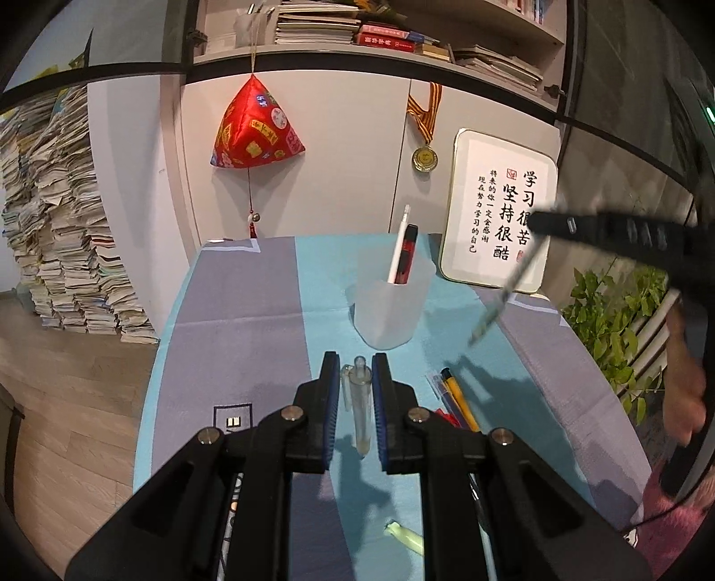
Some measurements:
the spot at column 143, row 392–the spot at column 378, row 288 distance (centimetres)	93.5
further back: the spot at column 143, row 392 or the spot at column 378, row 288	spot at column 143, row 392
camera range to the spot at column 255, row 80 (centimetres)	40.0
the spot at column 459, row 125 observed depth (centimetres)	55.9
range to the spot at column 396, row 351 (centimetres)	29.9
